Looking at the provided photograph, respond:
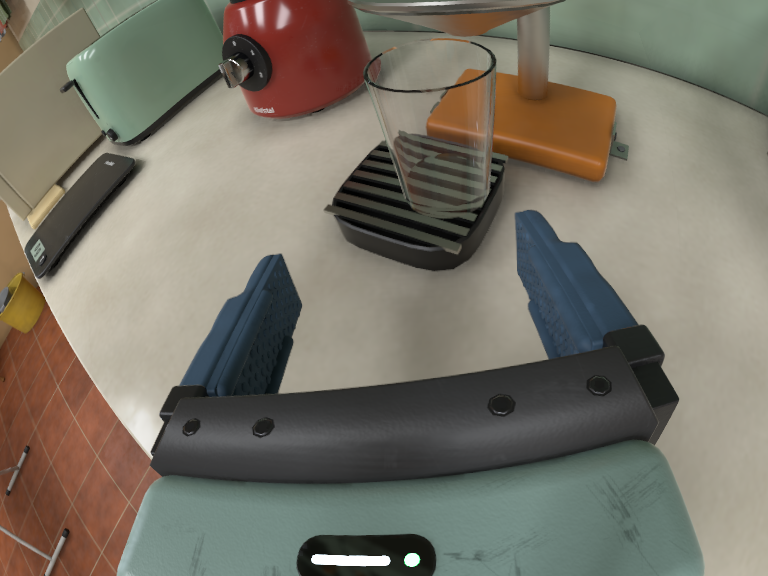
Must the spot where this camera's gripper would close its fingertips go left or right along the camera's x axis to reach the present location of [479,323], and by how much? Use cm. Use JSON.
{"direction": "right", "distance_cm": 5.0}

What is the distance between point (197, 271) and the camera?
0.976 ft

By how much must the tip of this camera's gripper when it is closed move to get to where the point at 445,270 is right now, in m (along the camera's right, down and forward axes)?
(0.033, -0.001, 0.093)

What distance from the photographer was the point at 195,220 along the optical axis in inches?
13.29

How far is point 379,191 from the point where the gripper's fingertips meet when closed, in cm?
12.6

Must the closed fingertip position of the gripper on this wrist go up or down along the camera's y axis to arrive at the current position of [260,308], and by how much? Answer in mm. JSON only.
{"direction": "down", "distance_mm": 18}

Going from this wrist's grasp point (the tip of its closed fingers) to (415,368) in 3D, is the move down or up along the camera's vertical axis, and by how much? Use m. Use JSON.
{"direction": "down", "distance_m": 0.057}

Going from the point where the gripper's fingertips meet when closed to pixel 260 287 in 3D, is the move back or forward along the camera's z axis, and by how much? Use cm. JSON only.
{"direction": "back", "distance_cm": 2.2}

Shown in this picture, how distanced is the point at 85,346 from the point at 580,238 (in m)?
0.440

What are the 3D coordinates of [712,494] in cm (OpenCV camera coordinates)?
(18.2, 11.5, 13.0)

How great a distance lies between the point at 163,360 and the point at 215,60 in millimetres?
554

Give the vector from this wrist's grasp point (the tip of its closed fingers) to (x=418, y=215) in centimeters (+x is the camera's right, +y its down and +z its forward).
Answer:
(1.6, -3.7, 9.1)

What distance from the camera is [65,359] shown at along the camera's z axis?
4.998 feet

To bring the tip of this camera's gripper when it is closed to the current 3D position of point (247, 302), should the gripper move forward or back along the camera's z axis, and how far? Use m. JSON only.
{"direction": "back", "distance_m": 0.029}

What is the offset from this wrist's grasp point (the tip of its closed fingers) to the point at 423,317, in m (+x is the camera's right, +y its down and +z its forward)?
(0.017, 0.029, 0.078)

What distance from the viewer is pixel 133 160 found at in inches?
16.94

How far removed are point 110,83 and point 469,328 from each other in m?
0.599

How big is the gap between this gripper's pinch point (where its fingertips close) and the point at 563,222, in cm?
15.7

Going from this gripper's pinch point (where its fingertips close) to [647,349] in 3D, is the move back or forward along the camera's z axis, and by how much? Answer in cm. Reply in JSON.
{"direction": "back", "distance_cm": 8.5}

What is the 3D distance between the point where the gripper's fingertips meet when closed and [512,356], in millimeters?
98
